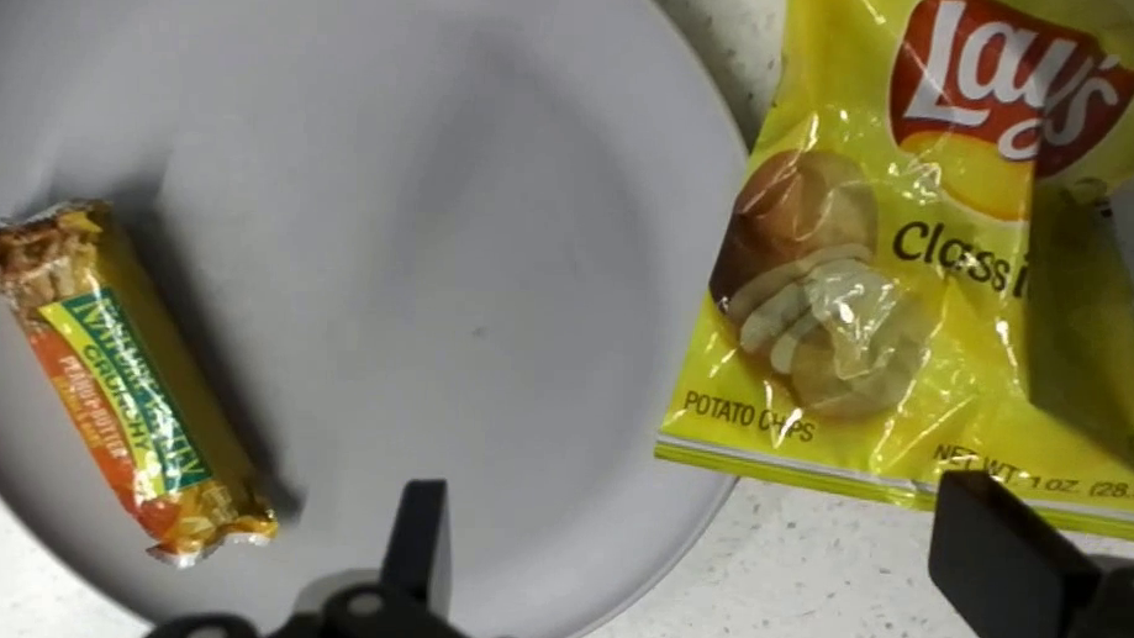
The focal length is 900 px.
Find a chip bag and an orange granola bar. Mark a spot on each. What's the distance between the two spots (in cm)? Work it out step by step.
Chip bag: at (910, 283), depth ≈ 21.8 cm
Orange granola bar: at (127, 389), depth ≈ 27.1 cm
Offset across the image ≈ 21.4 cm
Depth offset = 27.1 − 21.8 = 5.3 cm
Straight-line distance = √(offset across the image² + depth offset²) = √(21.4² + 5.3²) = 22.0 cm
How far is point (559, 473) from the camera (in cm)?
30.4
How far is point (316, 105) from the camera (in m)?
0.260
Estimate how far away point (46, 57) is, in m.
0.255
